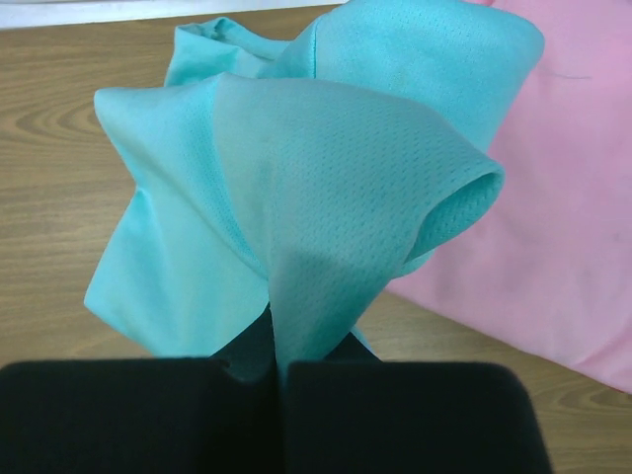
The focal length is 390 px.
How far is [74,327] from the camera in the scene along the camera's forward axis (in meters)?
0.288

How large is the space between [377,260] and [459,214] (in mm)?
32

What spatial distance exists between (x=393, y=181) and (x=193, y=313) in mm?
157

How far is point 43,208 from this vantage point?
276 millimetres

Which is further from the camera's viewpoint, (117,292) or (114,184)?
(114,184)

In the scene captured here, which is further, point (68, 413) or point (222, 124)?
point (222, 124)

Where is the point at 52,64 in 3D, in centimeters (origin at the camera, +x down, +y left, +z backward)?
(-12.0, 18.2, -26.3)

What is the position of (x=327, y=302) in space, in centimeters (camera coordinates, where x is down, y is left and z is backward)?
(1.4, -0.2, -8.8)

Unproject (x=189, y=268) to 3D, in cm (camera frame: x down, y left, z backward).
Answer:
(1.5, 6.8, -20.4)

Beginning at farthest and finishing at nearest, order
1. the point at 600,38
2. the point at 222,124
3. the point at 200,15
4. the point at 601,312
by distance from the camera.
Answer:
the point at 200,15, the point at 601,312, the point at 600,38, the point at 222,124

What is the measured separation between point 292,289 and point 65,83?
269 millimetres

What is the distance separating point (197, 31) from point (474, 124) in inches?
7.58

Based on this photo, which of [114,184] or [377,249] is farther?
[114,184]

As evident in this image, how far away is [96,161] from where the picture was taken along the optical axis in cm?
27.1

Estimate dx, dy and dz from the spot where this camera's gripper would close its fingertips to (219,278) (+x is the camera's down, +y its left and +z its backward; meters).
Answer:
(0.001, 0.044, -0.048)

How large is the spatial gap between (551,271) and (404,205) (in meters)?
0.186

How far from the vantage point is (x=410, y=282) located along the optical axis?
234mm

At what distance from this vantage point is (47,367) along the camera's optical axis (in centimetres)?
3.4

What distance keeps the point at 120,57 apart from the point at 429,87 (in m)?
0.221

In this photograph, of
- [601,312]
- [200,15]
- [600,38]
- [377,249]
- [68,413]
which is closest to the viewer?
[68,413]

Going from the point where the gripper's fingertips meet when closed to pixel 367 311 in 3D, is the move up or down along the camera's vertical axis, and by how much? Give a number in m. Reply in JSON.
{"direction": "down", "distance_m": 0.033}

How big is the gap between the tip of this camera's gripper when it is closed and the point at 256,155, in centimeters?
5.8

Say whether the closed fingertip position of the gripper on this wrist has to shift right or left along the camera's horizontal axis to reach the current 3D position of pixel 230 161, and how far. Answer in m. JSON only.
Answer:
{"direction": "left", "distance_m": 0.024}

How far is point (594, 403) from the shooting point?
0.292 m

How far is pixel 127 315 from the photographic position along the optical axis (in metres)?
0.223

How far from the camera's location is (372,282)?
0.086 meters

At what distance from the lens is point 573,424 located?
29.4 cm
